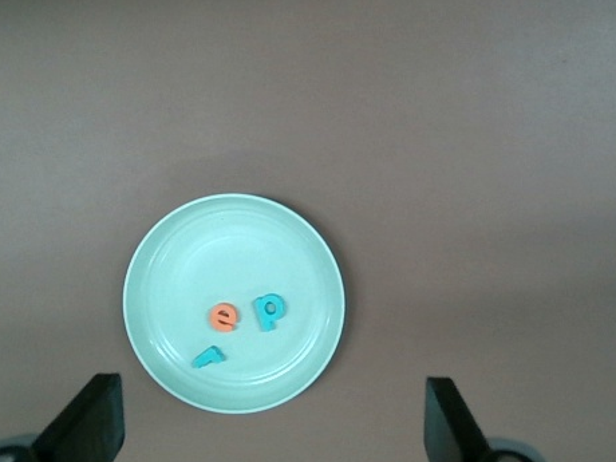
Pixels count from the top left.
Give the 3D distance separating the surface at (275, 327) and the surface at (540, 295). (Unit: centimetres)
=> Somewhere around 24.7 cm.
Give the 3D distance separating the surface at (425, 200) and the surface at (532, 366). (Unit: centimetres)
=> Somewhere around 18.6 cm.
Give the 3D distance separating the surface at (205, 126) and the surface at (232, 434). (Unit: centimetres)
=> Somewhere around 29.4 cm.
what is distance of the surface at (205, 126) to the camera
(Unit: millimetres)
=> About 477 mm from the camera.
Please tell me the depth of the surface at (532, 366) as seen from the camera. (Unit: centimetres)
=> 48.8 cm from the camera.
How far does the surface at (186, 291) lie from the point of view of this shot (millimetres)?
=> The camera is 488 mm from the surface at (186, 291).
